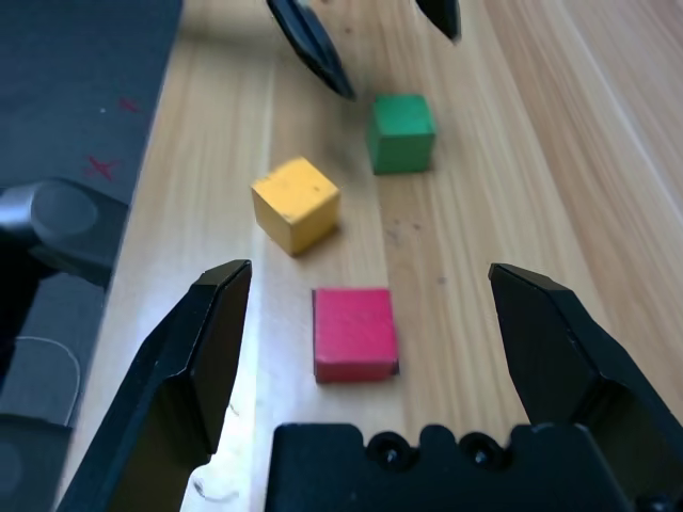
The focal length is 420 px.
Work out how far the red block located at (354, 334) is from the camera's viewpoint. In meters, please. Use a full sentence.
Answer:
In this image, the depth of the red block located at (354, 334) is roughly 0.210 m.
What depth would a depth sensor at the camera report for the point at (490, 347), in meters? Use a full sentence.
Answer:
The range from the camera to the point at (490, 347) is 0.249 m.
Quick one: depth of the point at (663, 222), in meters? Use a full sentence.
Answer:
The camera sees the point at (663, 222) at a depth of 0.302 m.
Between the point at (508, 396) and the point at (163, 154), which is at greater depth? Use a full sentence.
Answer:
Of the point at (508, 396) and the point at (163, 154), the camera is farther from the point at (163, 154).
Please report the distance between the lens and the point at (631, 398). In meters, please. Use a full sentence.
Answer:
Along the camera's viewing axis, the point at (631, 398) is 0.075 m out.
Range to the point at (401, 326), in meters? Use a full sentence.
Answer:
The range from the camera to the point at (401, 326) is 0.254 m.
